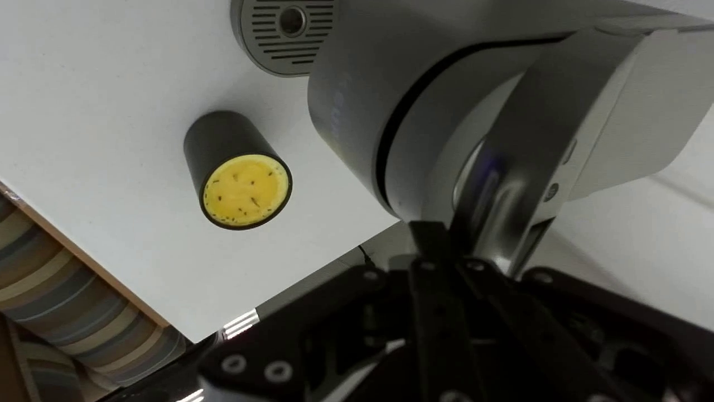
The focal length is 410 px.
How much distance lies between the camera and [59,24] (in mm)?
331

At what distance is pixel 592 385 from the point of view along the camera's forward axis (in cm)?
7.2

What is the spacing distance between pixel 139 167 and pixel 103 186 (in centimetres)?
4.0

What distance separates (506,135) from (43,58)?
1.240 feet

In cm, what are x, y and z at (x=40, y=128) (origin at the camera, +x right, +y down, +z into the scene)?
(-28.3, -6.7, 36.7)

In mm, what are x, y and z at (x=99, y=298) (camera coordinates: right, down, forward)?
(-353, 132, 562)

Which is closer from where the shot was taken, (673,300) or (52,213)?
(52,213)

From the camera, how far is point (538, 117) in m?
0.151

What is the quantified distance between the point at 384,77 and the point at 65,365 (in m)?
0.646

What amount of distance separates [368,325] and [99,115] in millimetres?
377

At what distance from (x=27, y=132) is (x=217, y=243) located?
0.769 ft

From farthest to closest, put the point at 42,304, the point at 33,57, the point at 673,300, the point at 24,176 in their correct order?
the point at 673,300, the point at 42,304, the point at 24,176, the point at 33,57

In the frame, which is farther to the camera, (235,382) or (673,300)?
(673,300)

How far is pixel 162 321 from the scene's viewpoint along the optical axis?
59.3 cm

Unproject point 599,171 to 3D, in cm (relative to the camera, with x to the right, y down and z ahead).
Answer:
(15.6, -2.1, 26.3)

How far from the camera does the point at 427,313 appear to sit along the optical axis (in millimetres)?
96

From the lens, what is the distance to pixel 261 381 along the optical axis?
0.274 feet

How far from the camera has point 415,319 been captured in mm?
95

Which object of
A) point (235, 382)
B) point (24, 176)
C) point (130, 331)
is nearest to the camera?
point (235, 382)

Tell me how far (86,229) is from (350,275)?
0.431 metres

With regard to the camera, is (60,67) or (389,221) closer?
(60,67)

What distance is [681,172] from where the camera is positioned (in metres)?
0.656

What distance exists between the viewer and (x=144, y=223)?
0.468 meters
